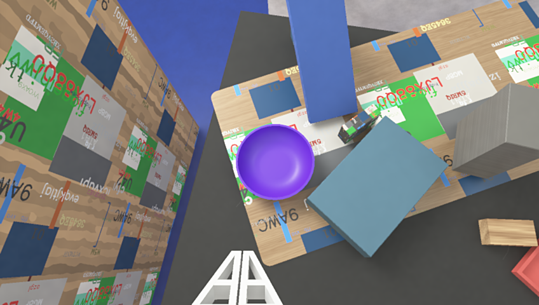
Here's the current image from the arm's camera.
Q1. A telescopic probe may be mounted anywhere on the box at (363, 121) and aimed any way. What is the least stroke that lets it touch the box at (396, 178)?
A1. 0.2 inches.

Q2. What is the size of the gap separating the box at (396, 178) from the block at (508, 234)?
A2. 3.2 inches.

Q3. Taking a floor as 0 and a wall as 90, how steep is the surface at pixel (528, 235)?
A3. 0 deg.

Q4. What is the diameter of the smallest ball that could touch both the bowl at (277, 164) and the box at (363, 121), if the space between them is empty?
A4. 2.0 inches.

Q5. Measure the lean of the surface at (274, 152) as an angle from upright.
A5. 90 deg.

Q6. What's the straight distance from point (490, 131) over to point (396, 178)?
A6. 4.8 inches.

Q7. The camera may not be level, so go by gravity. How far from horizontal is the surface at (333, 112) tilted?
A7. 40 deg.

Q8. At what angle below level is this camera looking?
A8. 72 deg.

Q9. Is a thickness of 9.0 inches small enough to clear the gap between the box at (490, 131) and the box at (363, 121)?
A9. No.

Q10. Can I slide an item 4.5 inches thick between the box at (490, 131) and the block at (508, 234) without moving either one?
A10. No.

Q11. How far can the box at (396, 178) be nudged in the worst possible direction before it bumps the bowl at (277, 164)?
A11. 0.5 inches.

